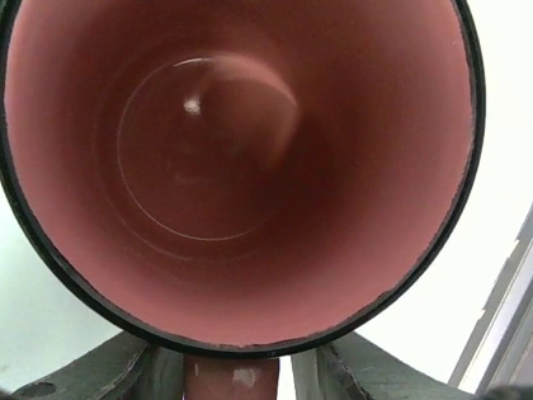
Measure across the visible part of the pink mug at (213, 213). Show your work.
True size ≈ 7.2 cm
Edge pixels: (15, 213), (458, 213)
Apparent size = 458 − 15 = 443 px
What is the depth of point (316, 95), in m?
0.14
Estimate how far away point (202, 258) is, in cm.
13.6
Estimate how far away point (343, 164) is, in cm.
12.4
